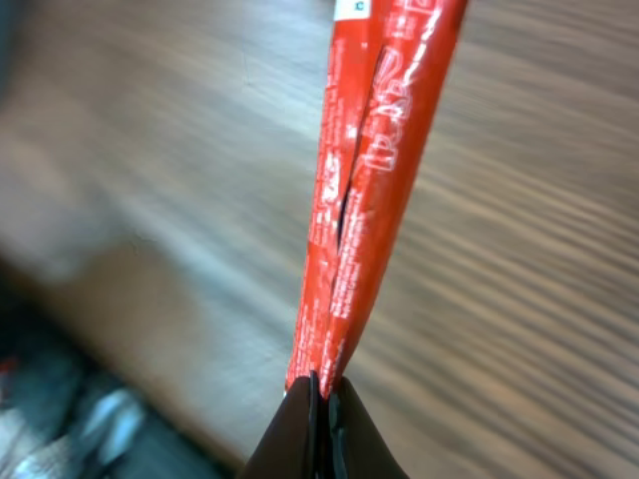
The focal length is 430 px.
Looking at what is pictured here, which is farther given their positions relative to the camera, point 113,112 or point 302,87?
point 113,112

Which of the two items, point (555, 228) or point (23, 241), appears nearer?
point (555, 228)

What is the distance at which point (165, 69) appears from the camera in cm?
29.1

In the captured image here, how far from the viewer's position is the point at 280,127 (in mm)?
257

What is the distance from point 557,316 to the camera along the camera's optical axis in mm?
199

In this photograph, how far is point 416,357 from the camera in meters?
0.223

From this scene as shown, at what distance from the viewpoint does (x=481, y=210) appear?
0.698 ft

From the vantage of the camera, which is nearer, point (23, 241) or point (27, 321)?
point (27, 321)

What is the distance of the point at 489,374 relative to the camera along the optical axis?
21.0 centimetres

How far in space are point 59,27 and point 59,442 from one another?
30.3 centimetres

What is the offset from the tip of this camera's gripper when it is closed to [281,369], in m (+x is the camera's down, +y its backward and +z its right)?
(0.041, -0.157, -0.023)

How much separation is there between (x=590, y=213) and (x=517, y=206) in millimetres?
31

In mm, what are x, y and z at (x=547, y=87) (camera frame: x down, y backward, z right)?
(-72, -203, 109)

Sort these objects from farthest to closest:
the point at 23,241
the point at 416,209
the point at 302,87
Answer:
the point at 23,241
the point at 302,87
the point at 416,209

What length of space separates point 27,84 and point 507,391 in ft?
1.329

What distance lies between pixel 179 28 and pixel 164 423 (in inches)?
10.24

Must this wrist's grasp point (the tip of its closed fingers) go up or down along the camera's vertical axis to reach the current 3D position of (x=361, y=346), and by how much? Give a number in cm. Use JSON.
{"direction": "down", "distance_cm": 2.4}

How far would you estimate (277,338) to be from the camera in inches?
9.97

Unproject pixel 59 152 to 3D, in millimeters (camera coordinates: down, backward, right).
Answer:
(-67, -329, -199)

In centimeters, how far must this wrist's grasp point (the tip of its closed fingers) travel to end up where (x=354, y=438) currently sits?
3.1

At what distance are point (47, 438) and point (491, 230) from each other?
30.5 cm

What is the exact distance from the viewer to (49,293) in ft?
1.079

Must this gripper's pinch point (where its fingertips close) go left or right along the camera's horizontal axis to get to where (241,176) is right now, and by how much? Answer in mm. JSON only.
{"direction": "left", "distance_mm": 48}

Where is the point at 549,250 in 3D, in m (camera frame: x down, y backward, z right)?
(0.005, -0.201, 0.108)

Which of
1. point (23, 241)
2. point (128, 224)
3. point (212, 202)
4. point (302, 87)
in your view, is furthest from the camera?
point (23, 241)

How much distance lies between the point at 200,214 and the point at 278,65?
0.342 ft

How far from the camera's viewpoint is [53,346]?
0.956ft
